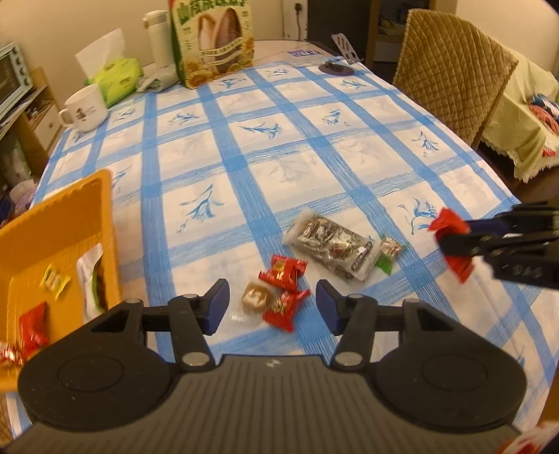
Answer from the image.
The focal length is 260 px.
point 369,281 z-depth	228 millimetres
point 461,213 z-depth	272 millimetres
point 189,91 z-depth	493 millimetres
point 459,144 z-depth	361 millimetres
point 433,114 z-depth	756 millimetres
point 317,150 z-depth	346 millimetres
